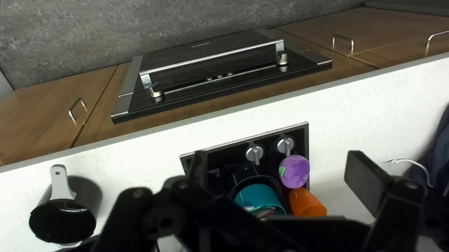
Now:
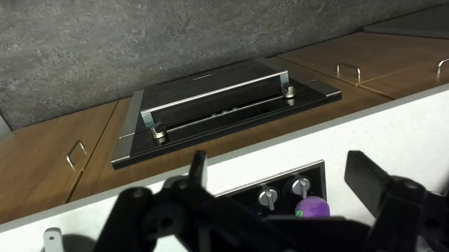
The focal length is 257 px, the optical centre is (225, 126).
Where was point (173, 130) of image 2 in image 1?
[171, 92]
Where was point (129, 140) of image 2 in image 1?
[128, 99]
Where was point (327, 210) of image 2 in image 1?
[308, 168]
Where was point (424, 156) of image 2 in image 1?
[403, 125]
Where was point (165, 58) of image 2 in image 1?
[166, 25]
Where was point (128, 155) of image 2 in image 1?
[127, 111]
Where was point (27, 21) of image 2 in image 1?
out of view
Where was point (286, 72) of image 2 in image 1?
[282, 41]
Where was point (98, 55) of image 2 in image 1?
[98, 18]
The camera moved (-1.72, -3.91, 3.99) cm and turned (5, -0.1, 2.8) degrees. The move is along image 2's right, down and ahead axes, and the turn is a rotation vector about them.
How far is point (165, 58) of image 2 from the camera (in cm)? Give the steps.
Match in image 1: (166, 25)
Lens distortion: small
Without the rotation = (166, 25) rotated by (-5, 0.1, -2.8) degrees = (164, 53)
Disparity in y = 53 - 58 = -5 px, too small to triangulate
Depth ≈ 122.1 cm
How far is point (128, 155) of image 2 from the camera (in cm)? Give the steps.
Match in image 1: (127, 111)
Lens distortion: small
Without the rotation = (127, 111) rotated by (-5, 0.1, -2.8) degrees = (127, 138)
Disparity in y = 138 - 155 = -17 px
Pixels from centre = 138 - 126 = 12 px
Depth = (focal length · move down - pixels from centre · move ahead) / disparity = (257 · (-3.91) - 12 · 3.99) / (-17) = (-1004.87 - 47.88) / (-17) = -1052.75 / (-17) = 61.9 cm
